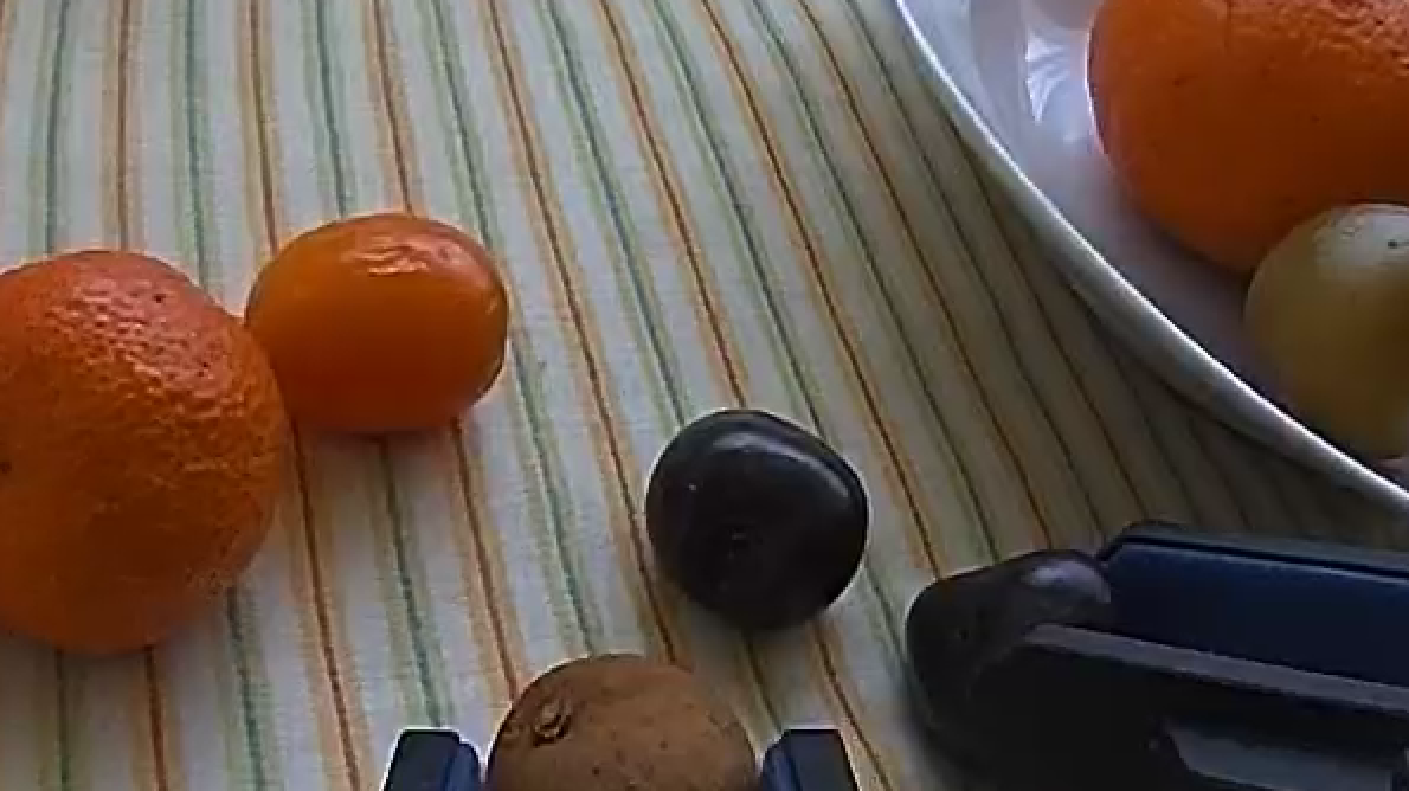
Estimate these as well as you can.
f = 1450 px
Suppose the dark fruit at (761,519) gets carried past the large orange at (88,422) to its far side. Would it go left or right across the image?
Answer:
left
With the camera turning rightward, would whatever is at the centre of the current view leave the shot later or earlier than the large orange at (88,422)?
Answer:
later
